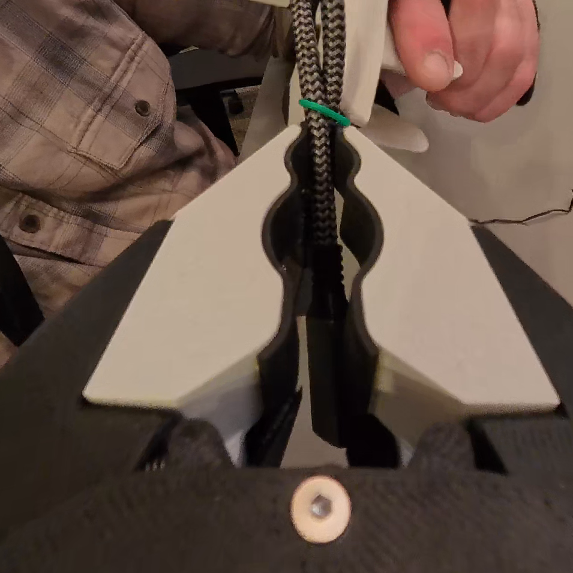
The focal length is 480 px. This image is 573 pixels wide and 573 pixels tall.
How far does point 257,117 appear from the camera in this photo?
494 mm

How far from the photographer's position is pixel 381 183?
10.3 cm

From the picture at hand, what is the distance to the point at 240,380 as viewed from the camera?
2.87 inches

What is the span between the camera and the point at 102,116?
13.48 inches

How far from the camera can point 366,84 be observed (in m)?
0.137

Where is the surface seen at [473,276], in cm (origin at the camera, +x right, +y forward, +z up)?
(3.2, 8.3, 0.3)

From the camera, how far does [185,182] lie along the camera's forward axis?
395 mm

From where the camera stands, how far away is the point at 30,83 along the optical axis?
1.028 ft

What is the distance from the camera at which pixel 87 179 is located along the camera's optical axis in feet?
1.111

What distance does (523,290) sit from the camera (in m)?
0.081

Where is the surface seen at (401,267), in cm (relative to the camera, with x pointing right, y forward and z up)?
(2.1, 8.5, 0.5)
